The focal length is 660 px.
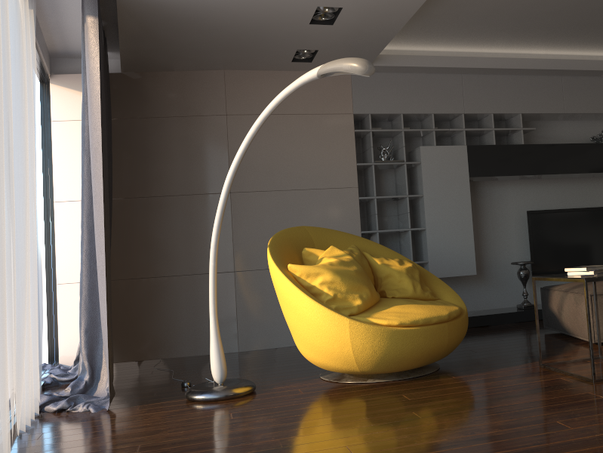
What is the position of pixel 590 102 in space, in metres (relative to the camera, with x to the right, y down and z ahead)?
(3.04, -1.31, 6.63)

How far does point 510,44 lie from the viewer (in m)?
6.13

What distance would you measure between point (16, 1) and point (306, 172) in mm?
2996

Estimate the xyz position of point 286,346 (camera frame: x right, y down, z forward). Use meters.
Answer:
(-0.13, 1.07, 6.02)

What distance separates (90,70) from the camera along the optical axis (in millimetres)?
4133

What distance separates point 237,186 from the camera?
6038 millimetres

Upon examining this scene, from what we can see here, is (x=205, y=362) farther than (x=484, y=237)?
No

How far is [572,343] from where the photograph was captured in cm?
477

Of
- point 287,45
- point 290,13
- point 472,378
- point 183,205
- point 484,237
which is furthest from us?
point 484,237

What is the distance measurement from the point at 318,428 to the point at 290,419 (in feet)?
0.86

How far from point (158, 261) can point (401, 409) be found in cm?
328

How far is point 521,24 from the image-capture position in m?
5.56

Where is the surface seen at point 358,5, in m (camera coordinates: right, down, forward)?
(0.39, -1.54, 4.58)

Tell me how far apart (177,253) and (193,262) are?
0.16 meters

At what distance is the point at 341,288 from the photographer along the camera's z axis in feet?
13.2

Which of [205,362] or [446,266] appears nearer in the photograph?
[205,362]

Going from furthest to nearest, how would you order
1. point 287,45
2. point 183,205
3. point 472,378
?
point 183,205, point 287,45, point 472,378

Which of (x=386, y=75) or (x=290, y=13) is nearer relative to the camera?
(x=290, y=13)

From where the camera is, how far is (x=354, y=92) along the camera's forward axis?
6.25 meters

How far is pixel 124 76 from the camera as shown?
20.0 ft

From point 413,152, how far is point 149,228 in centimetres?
257

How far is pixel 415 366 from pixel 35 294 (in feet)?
7.20

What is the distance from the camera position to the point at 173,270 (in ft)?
19.7
